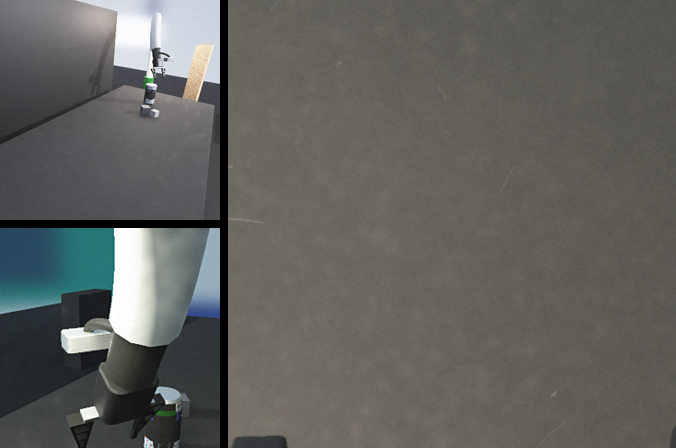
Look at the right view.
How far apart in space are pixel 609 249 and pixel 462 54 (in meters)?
0.085

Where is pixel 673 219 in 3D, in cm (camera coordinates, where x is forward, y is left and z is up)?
(25.0, -7.7, 0.2)

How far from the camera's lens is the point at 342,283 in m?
0.241

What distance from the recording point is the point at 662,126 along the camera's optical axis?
25.1cm

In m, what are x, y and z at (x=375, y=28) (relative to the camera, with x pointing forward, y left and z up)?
(0.246, 0.027, 0.069)

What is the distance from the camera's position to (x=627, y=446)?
246 millimetres

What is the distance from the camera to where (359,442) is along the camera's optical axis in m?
0.240

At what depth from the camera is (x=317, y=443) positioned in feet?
0.783

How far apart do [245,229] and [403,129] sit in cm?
6.5

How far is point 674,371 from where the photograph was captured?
9.75 inches

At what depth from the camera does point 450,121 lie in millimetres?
246

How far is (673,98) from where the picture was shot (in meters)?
0.252

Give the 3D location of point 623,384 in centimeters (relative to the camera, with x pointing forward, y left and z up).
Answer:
(24.6, -5.9, -5.5)

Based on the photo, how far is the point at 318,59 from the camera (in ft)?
0.801

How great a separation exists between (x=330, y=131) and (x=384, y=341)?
0.248 ft

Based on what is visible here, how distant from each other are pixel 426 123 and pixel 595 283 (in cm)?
8.1
